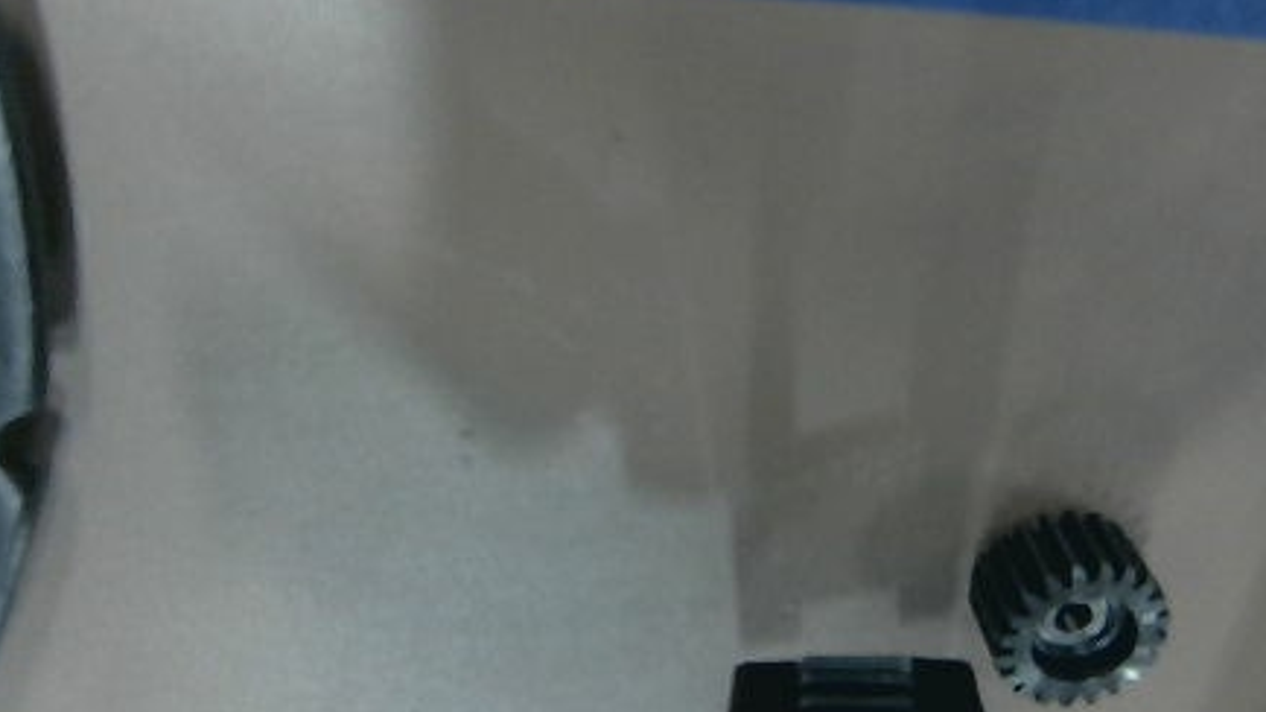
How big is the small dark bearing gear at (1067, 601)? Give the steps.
Real span: about 2.2 cm
Endpoints: (1033, 520), (1106, 692)
Span in pixels = sqrt((1106 - 1033)^2 + (692 - 520)^2) = 187 px
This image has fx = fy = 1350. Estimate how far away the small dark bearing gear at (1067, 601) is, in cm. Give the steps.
Distance = focal length * real span / span in pixels = 1350 * 2.2 / 187 = 15.9 cm
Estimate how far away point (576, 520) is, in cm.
15.2
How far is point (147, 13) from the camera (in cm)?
12.1
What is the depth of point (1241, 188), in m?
0.145
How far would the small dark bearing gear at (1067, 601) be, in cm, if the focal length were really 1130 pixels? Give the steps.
Distance = focal length * real span / span in pixels = 1130 * 2.2 / 187 = 13.3 cm
